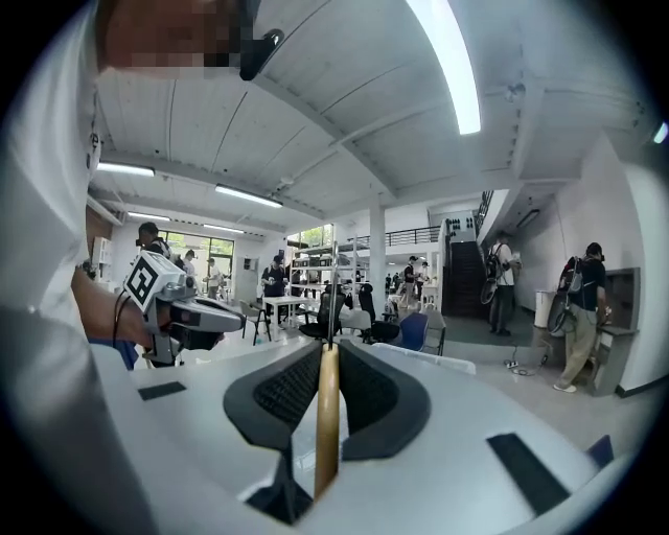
**Estimate the distance between the camera and the surface at [236, 274]. In meters, please.**
Around 5.00 metres.

**I want to know how far the surface at [233, 248] is from the surface at [464, 279]. In meters, please.**
About 8.11 metres, straight-line.

**Are the camera and the surface at [243, 302] more than 1 metre apart? Reply YES or NO.**
YES.

**Let me know the depth of the surface at [464, 279]. In meters, please.**
4.54 metres.

**the surface at [272, 326] further than 7 metres from cam
Reply YES or NO.**
NO.

**Which one is more distant from the lens: the surface at [233, 248] or the surface at [280, 126]?**
The surface at [233, 248] is deeper.

